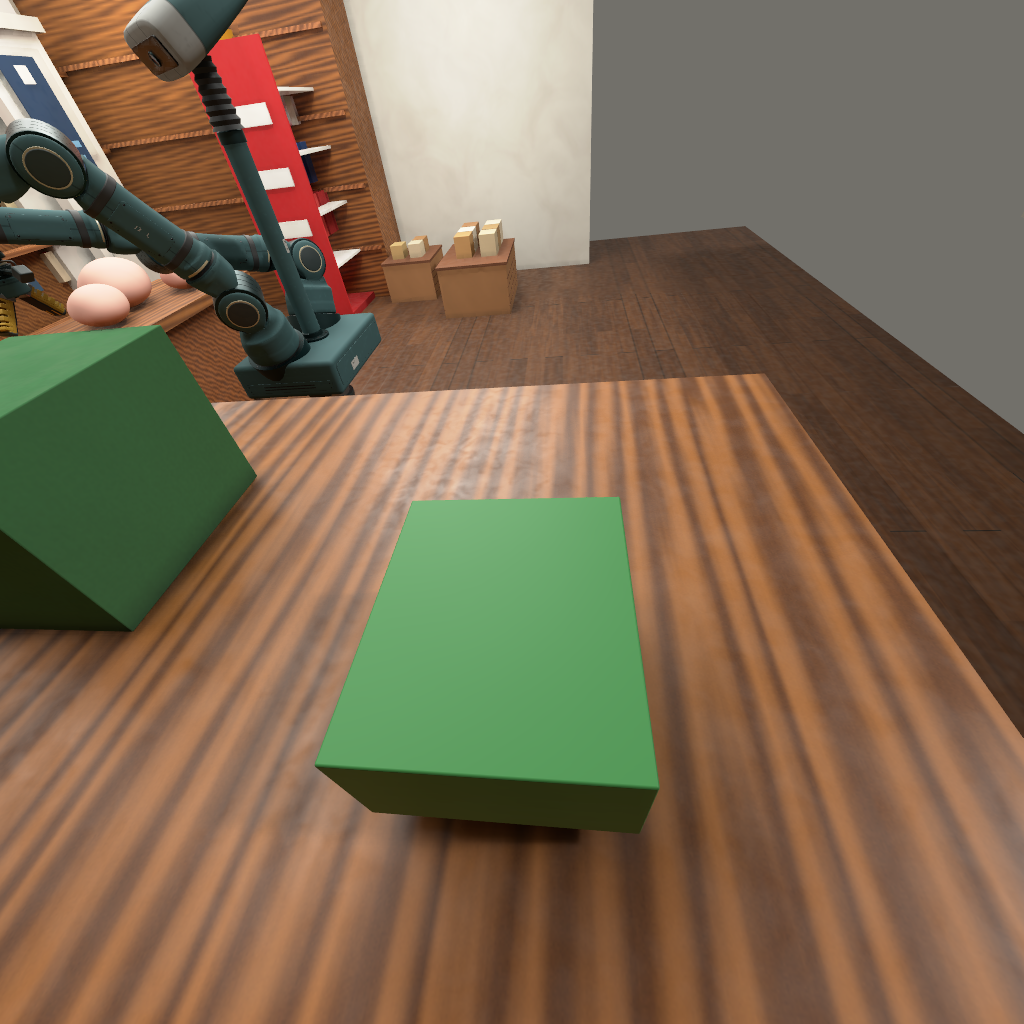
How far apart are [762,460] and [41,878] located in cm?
97.4

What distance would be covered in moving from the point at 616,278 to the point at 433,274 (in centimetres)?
182.3

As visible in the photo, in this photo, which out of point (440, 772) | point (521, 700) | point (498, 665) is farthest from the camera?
point (498, 665)

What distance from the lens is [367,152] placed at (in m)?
4.036

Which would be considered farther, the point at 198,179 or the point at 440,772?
the point at 198,179

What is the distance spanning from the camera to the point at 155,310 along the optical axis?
2488 millimetres

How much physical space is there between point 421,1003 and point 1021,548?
2.367 metres

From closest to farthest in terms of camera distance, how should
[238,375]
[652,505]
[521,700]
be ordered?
[521,700], [652,505], [238,375]

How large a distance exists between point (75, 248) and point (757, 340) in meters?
5.645

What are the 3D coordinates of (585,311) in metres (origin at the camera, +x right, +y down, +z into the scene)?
(0.639, -1.742, 3.802)

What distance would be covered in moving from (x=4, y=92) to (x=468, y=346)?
373.4cm

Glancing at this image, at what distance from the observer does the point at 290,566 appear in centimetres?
64.2

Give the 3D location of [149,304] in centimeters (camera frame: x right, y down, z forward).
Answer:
(-215.3, -123.2, 259.8)

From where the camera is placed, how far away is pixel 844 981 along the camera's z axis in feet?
0.988

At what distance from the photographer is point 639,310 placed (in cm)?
369.2

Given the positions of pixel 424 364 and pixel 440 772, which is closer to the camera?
pixel 440 772

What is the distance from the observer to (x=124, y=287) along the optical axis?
95.94 inches

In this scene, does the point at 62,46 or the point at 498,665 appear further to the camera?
the point at 62,46

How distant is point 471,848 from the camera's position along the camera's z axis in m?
0.376

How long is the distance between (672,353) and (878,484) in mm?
1574

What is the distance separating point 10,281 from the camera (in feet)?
2.993

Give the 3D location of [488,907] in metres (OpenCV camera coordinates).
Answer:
(-0.019, 0.314, 0.348)

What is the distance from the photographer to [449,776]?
276 millimetres
